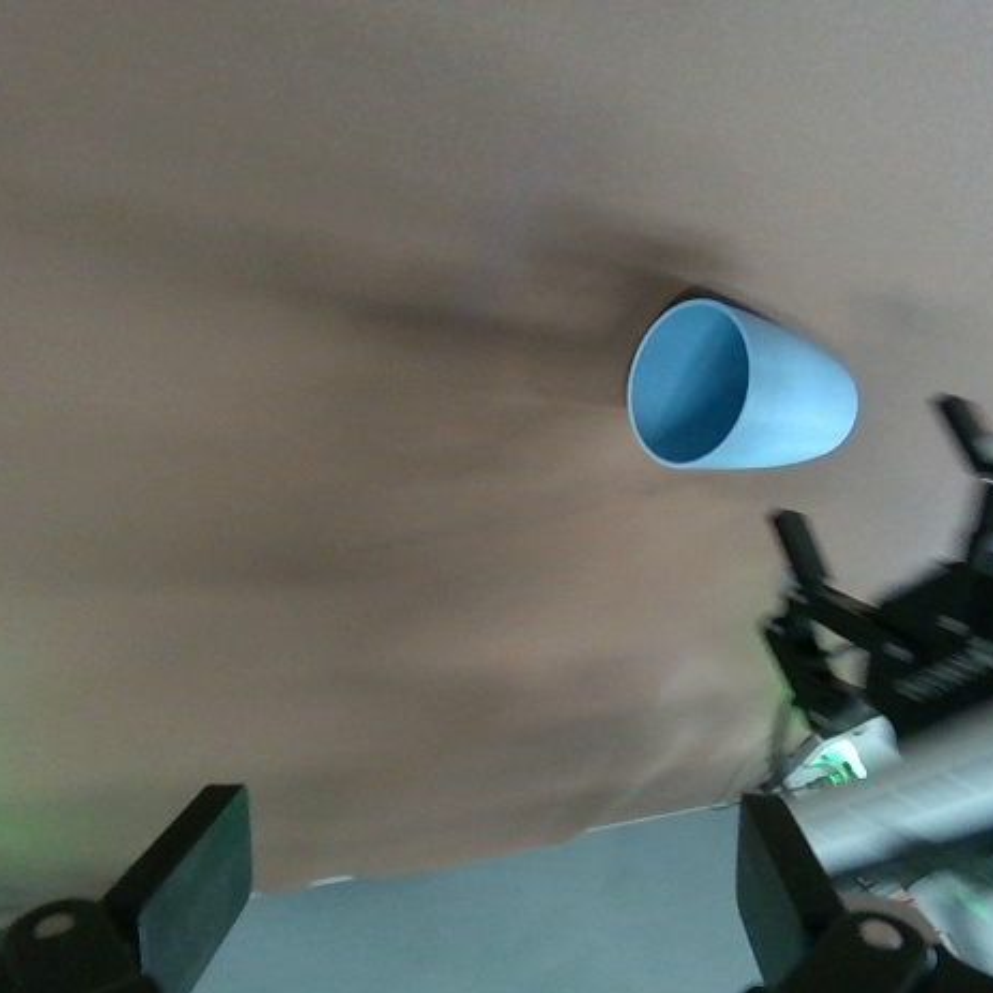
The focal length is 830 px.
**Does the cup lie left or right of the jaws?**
right

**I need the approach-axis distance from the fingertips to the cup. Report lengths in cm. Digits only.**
26.1

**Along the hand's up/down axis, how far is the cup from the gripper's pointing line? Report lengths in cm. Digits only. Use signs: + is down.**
-10.6

